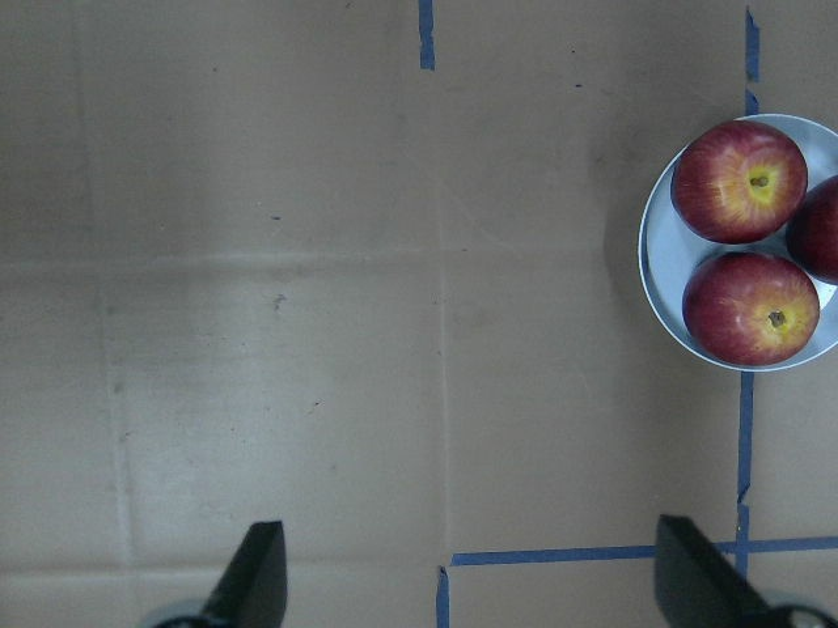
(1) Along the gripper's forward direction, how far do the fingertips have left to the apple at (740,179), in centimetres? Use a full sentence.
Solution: Along the tool axis, the apple at (740,179) sits beyond the tool tip by 22.1 cm.
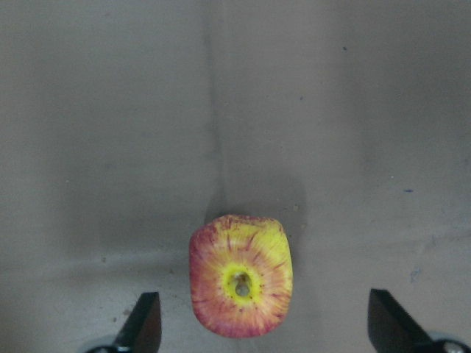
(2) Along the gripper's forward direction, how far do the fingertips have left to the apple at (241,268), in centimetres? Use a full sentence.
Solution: Along the tool axis, the apple at (241,268) sits beyond the tool tip by 1.9 cm.
